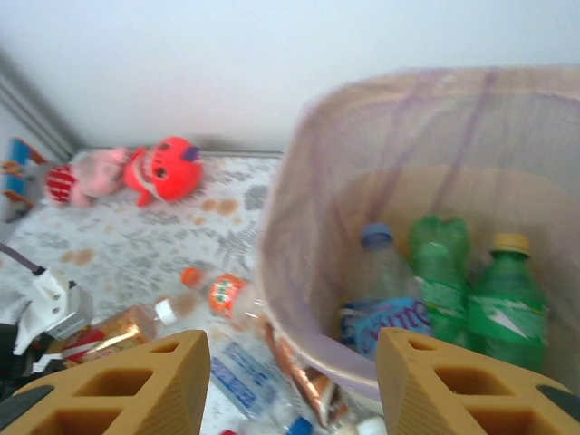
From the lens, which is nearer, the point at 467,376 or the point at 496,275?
the point at 467,376

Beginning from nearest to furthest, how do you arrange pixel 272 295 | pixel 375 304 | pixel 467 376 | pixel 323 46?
pixel 467 376
pixel 272 295
pixel 375 304
pixel 323 46

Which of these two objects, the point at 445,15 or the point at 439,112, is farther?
the point at 445,15

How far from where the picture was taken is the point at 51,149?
90.9cm

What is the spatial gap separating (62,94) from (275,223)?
2.734 feet

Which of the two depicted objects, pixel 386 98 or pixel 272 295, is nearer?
pixel 272 295

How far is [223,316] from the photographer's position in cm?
53.7

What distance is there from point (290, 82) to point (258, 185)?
193mm

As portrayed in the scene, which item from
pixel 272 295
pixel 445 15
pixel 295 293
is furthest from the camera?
pixel 445 15

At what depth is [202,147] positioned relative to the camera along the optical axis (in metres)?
0.83

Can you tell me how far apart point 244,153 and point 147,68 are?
0.25 metres

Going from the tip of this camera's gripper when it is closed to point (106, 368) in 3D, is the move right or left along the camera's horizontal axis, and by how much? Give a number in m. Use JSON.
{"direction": "left", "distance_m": 0.038}

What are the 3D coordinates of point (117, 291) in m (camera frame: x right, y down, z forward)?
(-0.300, 0.129, 0.613)

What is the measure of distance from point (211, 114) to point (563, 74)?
1.998ft

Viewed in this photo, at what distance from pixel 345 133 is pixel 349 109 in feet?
0.07

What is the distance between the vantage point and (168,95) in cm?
72.4

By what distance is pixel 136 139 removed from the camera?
2.880ft

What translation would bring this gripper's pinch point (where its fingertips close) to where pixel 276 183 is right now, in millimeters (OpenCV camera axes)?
(-11, -58, 160)

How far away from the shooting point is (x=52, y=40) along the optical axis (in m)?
0.69

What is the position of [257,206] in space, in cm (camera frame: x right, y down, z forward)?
(-6.0, -1.9, 65.3)

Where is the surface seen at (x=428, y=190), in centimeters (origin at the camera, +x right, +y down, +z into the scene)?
(14.6, -2.8, 38.0)

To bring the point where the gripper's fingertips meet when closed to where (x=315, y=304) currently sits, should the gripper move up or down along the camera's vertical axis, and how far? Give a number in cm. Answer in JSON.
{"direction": "down", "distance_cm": 4.4}

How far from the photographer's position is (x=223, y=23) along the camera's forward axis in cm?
56.0

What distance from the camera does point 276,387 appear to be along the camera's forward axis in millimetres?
415

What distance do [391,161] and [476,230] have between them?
5.26 inches

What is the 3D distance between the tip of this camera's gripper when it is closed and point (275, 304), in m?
0.11

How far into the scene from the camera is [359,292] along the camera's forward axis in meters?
0.34
